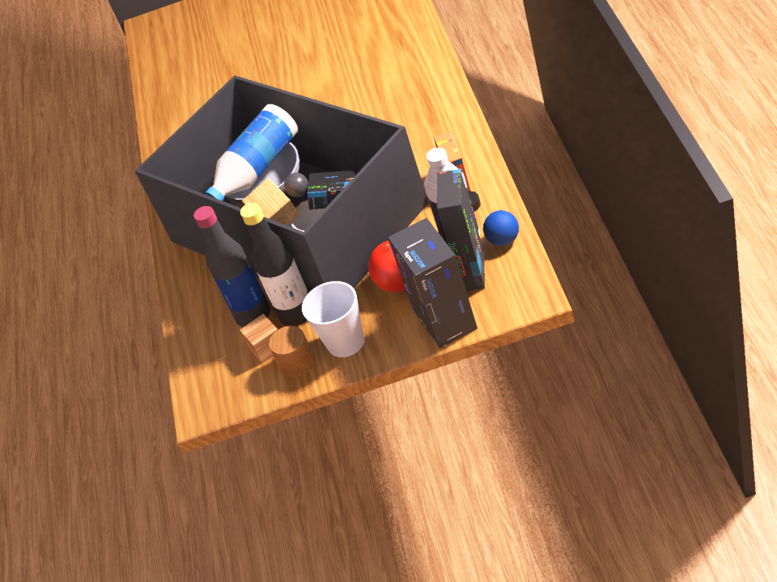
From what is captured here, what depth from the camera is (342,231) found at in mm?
1998

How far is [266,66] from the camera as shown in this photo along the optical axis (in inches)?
100.10

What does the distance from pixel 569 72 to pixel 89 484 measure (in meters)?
1.344

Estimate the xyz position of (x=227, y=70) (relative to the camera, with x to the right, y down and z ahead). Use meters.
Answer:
(-0.321, -0.438, 2.567)

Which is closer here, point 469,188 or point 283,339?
point 283,339

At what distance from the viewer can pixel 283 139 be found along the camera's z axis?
7.032 ft

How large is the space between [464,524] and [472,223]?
2.463 feet

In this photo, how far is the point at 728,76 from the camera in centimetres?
314.5

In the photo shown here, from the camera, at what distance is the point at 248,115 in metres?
2.302

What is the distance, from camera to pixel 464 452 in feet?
8.480

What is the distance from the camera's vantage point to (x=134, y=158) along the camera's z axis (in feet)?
11.531

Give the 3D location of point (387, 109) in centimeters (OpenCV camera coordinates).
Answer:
(-0.2, -33.2, 235.7)

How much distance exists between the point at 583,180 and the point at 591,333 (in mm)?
450

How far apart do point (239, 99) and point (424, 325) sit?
1.920ft

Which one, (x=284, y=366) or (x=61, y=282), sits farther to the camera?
(x=61, y=282)

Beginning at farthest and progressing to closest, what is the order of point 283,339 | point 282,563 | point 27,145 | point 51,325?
point 27,145 > point 51,325 > point 282,563 > point 283,339

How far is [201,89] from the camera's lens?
2.545 meters
